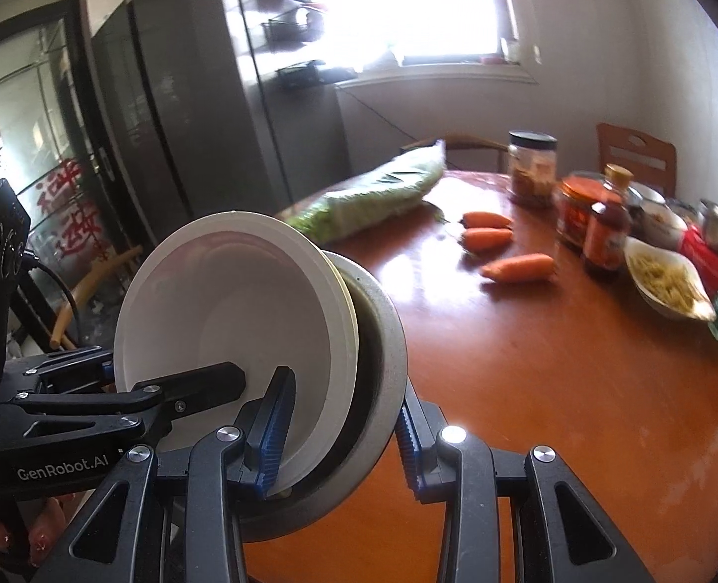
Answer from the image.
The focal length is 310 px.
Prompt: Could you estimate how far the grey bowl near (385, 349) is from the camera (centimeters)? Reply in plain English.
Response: Looking through the camera, the grey bowl near (385, 349) is about 10.3 cm away.

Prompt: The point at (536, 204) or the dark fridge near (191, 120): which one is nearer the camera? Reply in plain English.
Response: Of the point at (536, 204) and the dark fridge near (191, 120), the shallower in depth is the point at (536, 204).

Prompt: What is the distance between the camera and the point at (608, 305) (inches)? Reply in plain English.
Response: The point at (608, 305) lies at roughly 11.5 in from the camera.

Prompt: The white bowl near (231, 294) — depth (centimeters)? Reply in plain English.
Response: The camera is separated from the white bowl near (231, 294) by 13.4 cm.

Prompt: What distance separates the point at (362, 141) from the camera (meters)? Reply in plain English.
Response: Relative to the camera, the point at (362, 141) sits at a depth of 1.362 m.

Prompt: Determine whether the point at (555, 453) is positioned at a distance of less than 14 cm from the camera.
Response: yes

